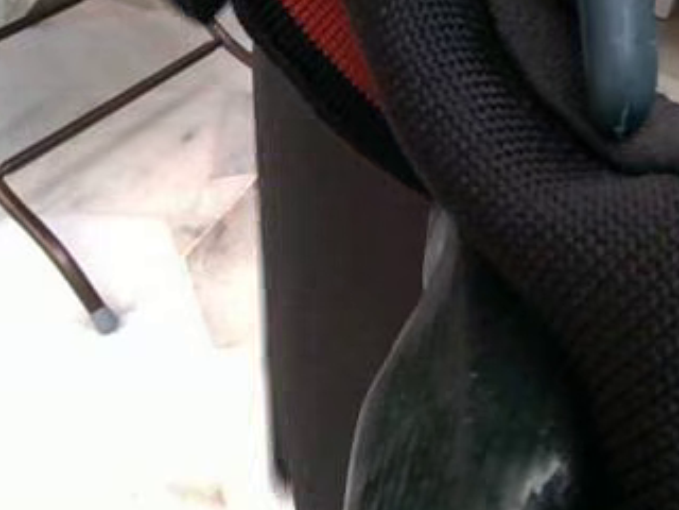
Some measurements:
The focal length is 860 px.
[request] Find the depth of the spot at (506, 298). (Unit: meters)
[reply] 0.063 m
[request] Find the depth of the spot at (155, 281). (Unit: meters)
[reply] 1.097 m
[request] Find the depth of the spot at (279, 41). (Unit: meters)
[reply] 0.093 m
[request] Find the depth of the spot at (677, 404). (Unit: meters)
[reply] 0.053 m
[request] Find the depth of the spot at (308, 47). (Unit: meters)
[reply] 0.091 m
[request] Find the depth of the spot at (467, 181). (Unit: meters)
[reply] 0.063 m
